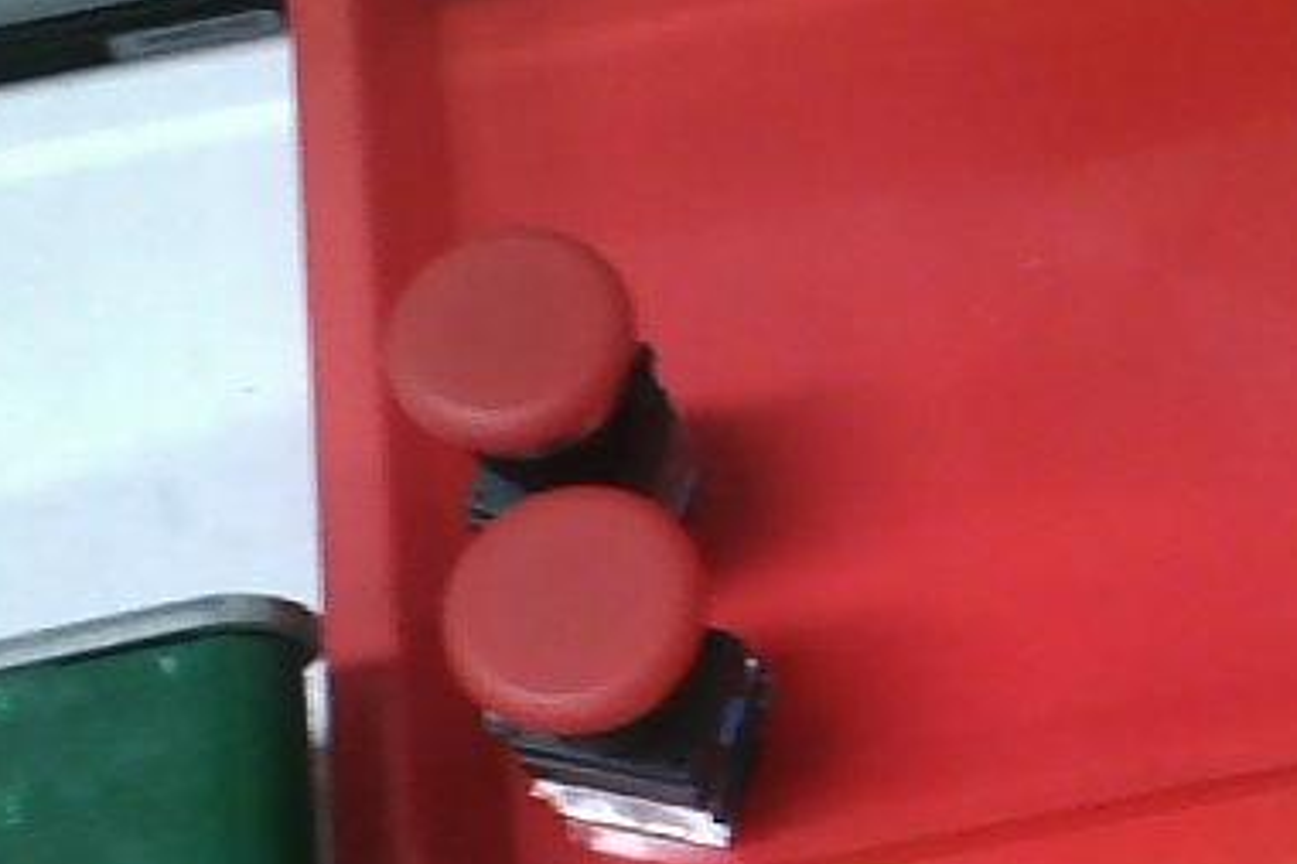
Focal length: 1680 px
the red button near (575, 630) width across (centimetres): 3.7
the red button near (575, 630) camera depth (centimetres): 24.3
